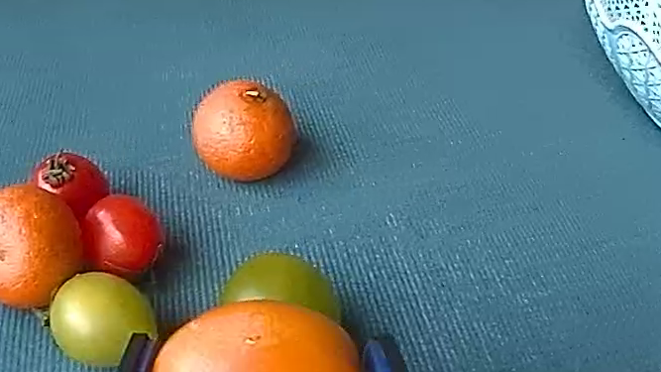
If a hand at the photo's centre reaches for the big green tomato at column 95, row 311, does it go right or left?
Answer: left
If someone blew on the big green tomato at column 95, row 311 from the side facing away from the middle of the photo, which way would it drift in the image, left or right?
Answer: right
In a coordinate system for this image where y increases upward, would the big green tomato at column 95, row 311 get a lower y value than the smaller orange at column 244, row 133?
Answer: yes
